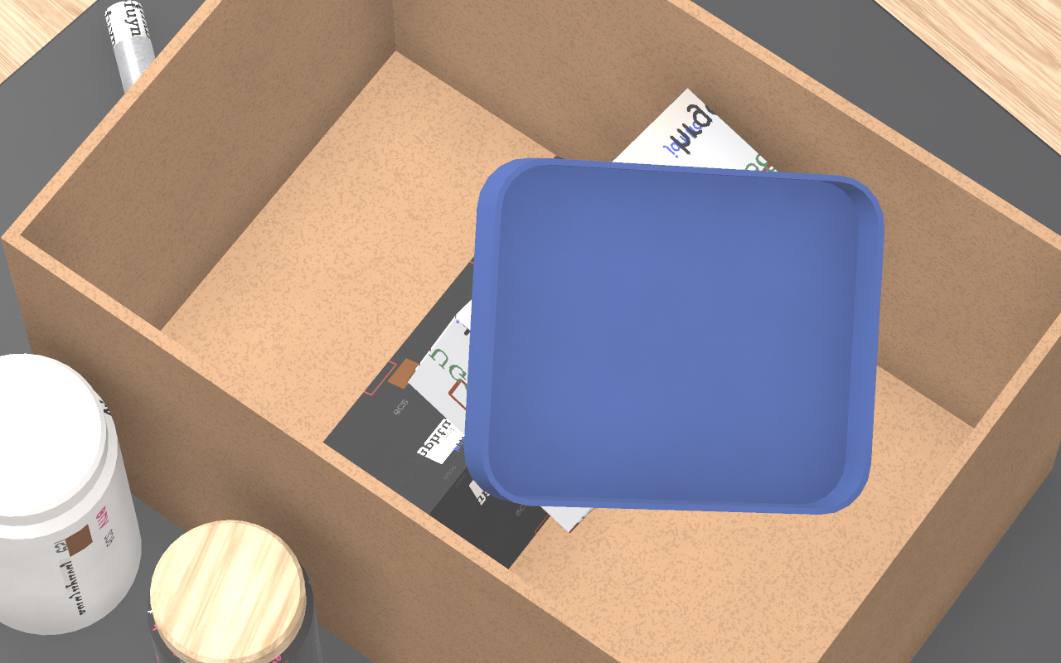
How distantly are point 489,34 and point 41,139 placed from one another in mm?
231

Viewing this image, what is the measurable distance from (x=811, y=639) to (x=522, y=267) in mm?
280

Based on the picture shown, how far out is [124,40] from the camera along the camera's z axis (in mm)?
2030

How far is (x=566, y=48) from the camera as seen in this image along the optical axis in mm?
1915

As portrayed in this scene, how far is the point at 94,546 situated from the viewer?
1.851m

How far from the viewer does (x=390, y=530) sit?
1.743 meters

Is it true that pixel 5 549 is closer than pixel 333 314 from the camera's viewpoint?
Yes

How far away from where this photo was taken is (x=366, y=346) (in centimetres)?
198.1

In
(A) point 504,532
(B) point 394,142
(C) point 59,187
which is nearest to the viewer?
(C) point 59,187

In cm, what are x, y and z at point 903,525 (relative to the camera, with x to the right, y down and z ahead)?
(15.0, 7.8, 171.1)

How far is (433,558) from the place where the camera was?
1736mm

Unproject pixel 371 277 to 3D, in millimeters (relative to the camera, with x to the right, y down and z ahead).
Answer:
(-75, -26, 1995)

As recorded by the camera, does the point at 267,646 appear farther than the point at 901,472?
No

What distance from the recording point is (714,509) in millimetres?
1746

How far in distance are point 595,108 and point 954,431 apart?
22.3cm

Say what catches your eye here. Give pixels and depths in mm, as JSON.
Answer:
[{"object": "jar", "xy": [232, 599], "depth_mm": 1790}]

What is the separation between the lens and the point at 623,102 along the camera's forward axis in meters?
1.922

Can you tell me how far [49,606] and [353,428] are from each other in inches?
6.15
